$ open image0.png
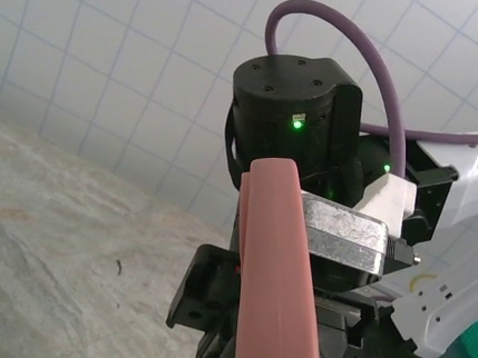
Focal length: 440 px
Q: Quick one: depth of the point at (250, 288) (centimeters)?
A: 7.7 cm
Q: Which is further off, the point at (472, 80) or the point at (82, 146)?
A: the point at (82, 146)
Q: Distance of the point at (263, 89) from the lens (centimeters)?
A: 23.2 cm
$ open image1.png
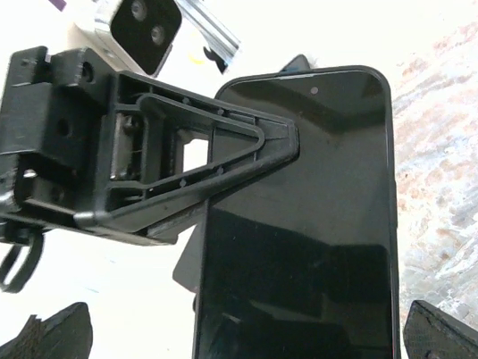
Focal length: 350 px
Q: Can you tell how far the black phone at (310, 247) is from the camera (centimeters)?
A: 12.7 cm
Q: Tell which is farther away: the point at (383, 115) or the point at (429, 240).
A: the point at (429, 240)
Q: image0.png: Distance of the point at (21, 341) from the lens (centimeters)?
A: 41.2 cm
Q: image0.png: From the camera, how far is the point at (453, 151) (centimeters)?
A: 31.1 cm
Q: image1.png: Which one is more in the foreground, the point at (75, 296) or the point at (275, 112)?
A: the point at (275, 112)
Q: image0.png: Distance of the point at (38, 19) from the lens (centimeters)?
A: 68.1 cm
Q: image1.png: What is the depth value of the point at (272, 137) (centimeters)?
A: 13.9 cm
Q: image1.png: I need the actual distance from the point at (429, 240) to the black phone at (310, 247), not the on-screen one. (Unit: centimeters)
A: 14.5 cm
